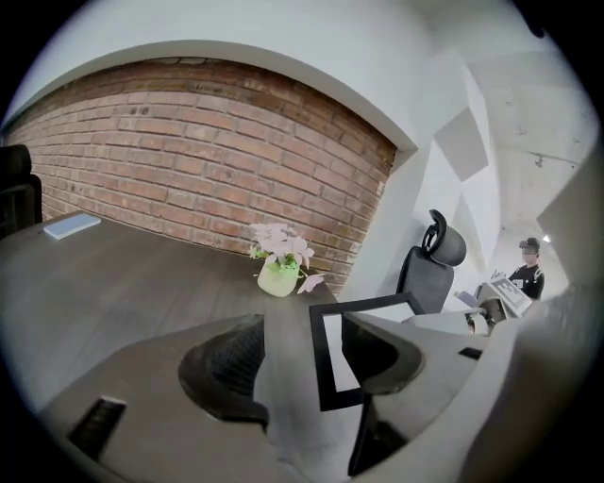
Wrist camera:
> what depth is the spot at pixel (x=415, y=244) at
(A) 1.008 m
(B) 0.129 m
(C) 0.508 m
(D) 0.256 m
(C)
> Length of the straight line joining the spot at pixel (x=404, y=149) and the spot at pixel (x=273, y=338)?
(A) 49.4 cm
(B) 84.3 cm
(B)
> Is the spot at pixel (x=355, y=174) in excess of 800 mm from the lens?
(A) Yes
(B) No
(B)
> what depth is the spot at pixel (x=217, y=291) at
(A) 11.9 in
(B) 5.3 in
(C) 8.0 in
(A)
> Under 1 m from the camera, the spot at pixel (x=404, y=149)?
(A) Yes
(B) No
(A)
